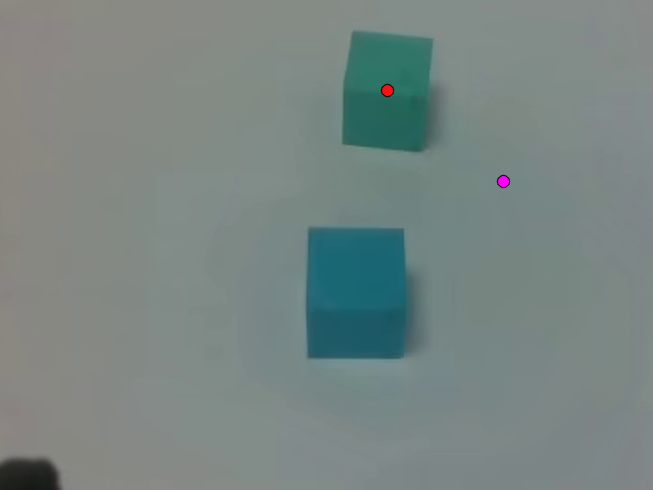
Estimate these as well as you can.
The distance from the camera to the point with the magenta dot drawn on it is 0.474 m.
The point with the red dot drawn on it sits 0.454 m from the camera.
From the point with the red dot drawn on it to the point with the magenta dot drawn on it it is 0.090 m.
